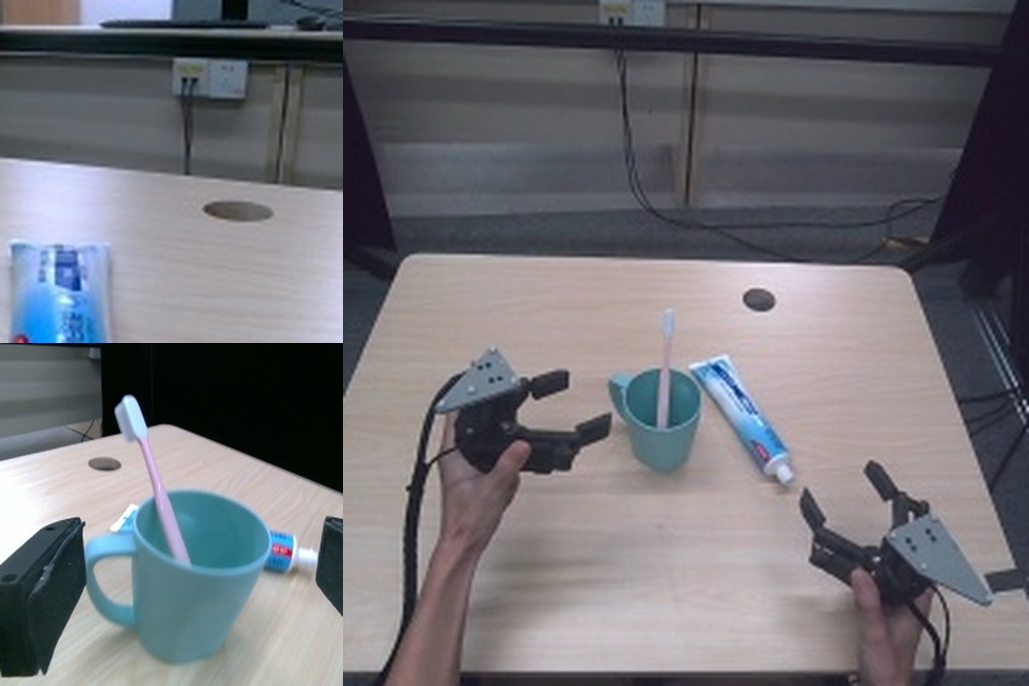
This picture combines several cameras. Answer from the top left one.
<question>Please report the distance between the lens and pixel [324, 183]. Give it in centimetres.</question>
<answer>151.8 centimetres from the camera.</answer>
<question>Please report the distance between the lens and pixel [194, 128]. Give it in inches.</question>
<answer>Around 60.8 inches.</answer>
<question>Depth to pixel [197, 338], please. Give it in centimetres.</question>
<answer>The camera is 27.6 centimetres from pixel [197, 338].</answer>
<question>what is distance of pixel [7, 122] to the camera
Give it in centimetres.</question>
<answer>Roughly 162.8 centimetres from the viewpoint.</answer>
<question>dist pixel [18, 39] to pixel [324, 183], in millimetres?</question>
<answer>I get 776 millimetres.</answer>
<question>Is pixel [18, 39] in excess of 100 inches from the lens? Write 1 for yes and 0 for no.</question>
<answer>0</answer>
